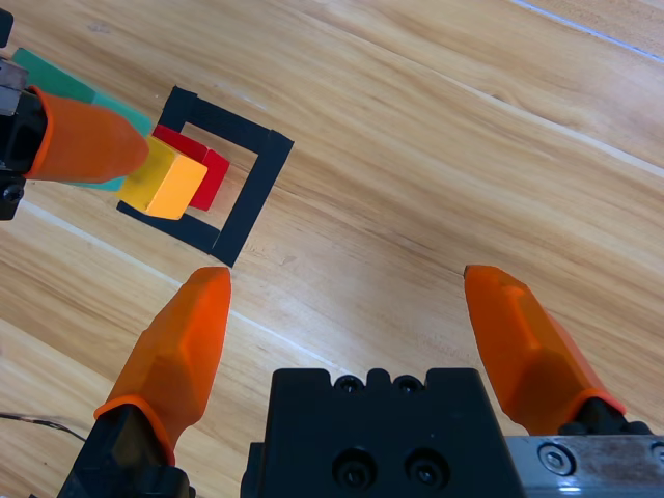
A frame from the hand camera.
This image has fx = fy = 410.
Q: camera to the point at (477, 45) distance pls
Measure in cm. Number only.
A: 28.2
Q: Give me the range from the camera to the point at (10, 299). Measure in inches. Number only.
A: 12.4
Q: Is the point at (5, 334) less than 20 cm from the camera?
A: No.
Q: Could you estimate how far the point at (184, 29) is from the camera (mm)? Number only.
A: 304
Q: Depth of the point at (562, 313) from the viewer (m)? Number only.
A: 0.275
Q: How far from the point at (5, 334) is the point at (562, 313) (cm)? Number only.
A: 41.6
